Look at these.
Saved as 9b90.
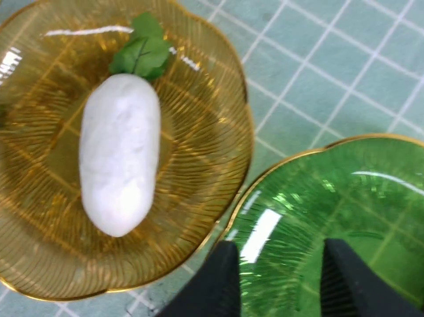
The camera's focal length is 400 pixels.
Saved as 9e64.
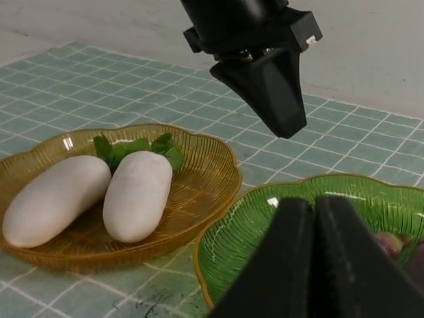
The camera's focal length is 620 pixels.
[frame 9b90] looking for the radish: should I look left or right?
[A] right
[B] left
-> B
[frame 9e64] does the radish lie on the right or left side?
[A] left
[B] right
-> A
